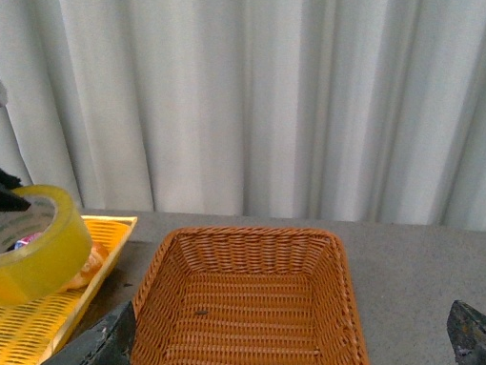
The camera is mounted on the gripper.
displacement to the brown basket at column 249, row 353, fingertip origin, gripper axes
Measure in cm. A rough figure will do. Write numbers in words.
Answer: one centimetre left / twenty-seven centimetres down / twenty-two centimetres forward
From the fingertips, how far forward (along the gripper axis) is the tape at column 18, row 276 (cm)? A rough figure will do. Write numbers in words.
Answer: fifteen centimetres
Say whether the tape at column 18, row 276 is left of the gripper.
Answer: yes
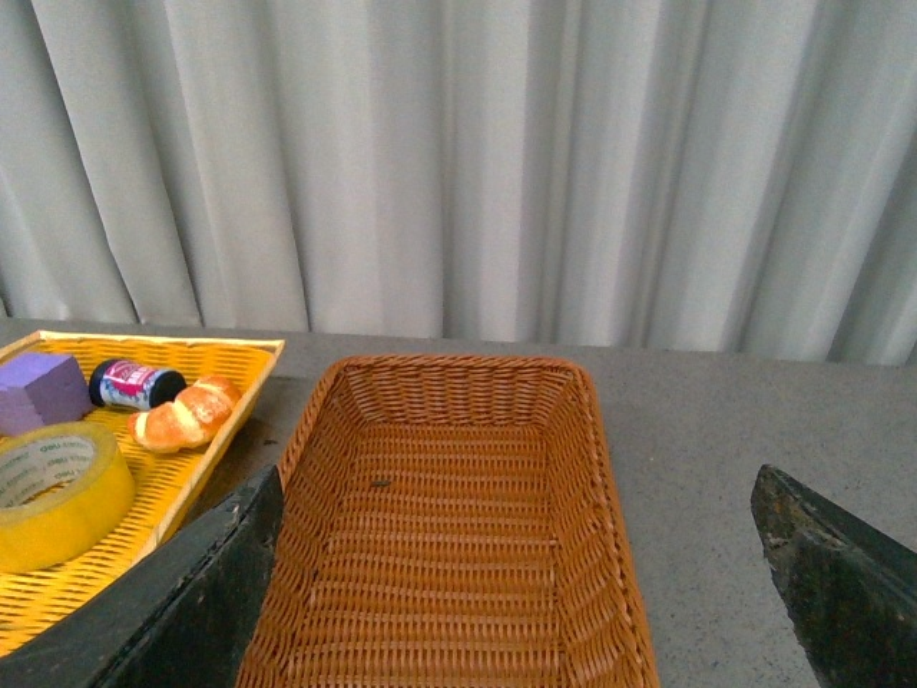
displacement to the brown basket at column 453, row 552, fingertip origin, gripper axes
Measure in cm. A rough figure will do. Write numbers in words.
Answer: one centimetre left / twenty-seven centimetres down / twenty-one centimetres forward
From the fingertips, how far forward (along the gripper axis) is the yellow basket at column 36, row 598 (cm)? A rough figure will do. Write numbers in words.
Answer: seventeen centimetres
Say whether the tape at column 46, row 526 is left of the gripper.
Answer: yes
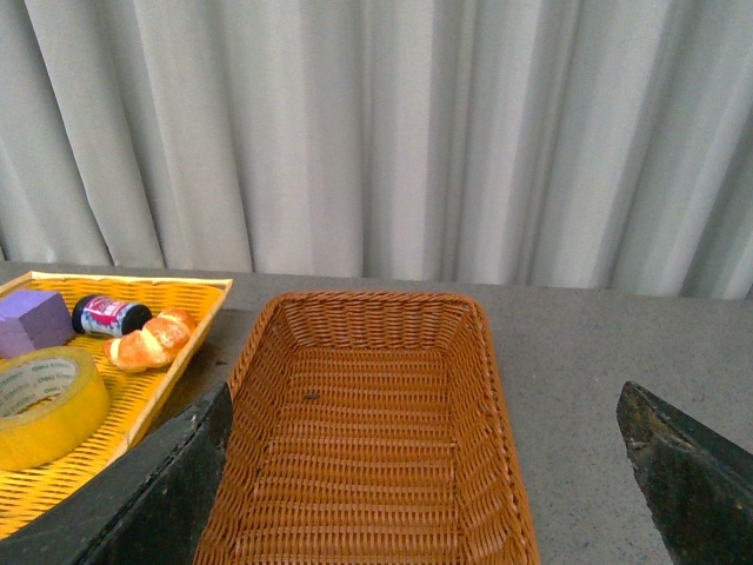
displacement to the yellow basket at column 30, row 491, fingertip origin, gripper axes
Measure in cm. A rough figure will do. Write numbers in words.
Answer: thirty centimetres left / twenty-seven centimetres down / seventeen centimetres forward
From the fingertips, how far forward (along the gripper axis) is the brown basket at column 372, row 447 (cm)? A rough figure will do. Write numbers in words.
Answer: twenty-two centimetres
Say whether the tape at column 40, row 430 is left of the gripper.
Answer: yes
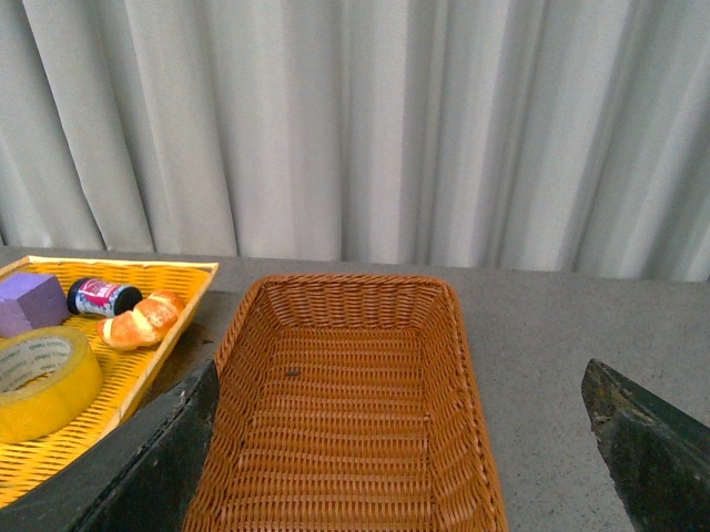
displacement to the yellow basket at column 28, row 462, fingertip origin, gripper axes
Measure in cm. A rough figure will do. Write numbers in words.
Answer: thirty centimetres left / twenty-seven centimetres down / seventeen centimetres forward
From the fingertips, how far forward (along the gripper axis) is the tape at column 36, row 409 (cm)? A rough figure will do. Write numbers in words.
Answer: twenty centimetres
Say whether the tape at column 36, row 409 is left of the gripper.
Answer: yes
